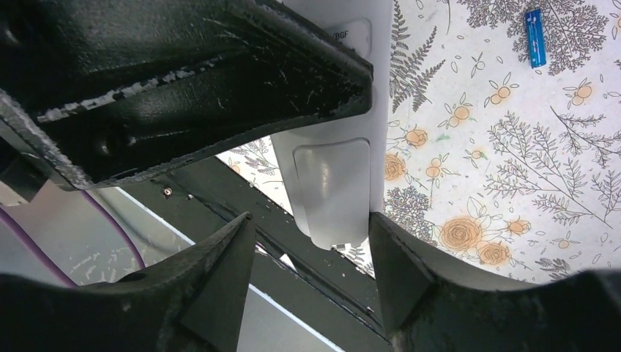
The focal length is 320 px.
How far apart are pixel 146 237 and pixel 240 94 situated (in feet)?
1.338

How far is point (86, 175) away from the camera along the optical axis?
0.080m

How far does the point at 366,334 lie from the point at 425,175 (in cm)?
22.9

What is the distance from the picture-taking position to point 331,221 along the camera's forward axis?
140mm

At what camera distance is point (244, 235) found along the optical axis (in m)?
0.128

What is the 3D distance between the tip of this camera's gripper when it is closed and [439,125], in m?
0.198

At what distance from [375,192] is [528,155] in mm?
230

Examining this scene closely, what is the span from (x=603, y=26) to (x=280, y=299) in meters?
0.420

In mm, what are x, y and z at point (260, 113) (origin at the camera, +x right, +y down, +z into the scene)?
(-15, -18, 87)

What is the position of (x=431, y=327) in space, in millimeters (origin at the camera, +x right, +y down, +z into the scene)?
(27, 33, 71)

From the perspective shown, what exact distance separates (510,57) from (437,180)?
0.400 ft

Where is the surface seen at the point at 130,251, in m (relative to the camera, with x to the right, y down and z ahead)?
(-0.249, 0.097, 0.428)

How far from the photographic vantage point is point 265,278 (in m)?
0.405

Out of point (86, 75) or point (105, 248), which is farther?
point (105, 248)

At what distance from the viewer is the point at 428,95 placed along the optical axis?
11.21 inches

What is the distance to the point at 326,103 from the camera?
86 millimetres

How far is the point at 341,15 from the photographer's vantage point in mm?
79

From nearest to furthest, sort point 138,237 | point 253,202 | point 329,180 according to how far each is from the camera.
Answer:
point 329,180 < point 253,202 < point 138,237

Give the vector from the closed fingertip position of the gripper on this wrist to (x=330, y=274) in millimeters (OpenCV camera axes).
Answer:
(22, 97, 235)

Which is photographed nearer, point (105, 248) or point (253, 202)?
point (253, 202)

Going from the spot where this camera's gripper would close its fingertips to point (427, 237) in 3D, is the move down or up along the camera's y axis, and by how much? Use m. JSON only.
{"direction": "down", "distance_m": 0.044}

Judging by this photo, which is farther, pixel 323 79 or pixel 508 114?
pixel 508 114

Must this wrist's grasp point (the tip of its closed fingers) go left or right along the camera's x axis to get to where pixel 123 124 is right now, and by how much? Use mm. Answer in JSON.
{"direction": "left", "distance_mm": 51}

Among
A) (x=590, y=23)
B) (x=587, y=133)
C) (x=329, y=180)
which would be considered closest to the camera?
(x=329, y=180)

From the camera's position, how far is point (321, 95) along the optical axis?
3.32 inches

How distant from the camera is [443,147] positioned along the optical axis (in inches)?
11.82

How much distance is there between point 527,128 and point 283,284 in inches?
12.46
